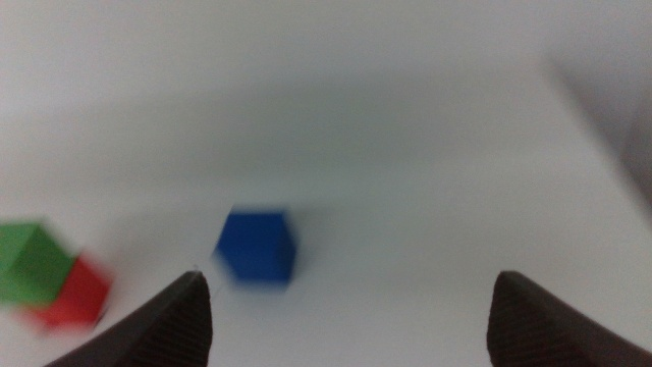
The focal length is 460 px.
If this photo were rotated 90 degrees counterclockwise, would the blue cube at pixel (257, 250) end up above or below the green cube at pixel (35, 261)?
above
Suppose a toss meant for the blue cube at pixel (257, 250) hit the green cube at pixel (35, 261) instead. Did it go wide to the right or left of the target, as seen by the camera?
left
